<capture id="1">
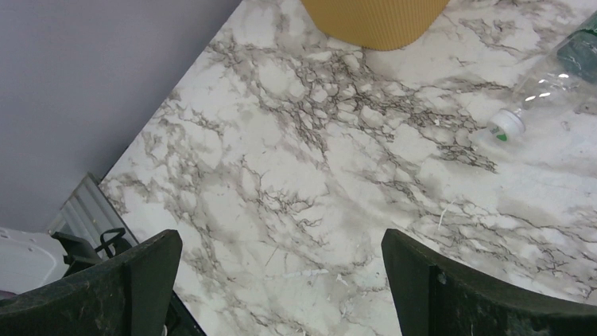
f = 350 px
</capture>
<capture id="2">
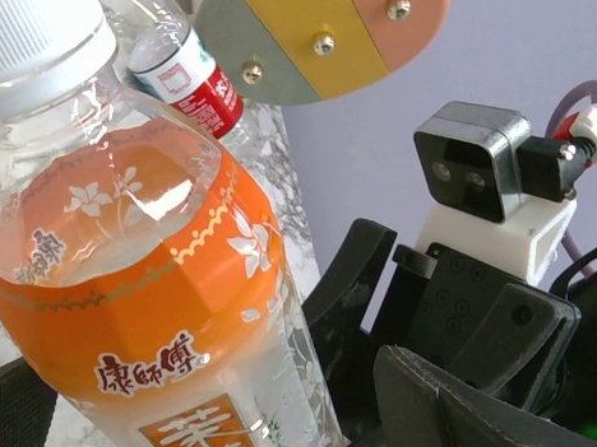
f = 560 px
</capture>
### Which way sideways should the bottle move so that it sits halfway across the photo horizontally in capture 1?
left

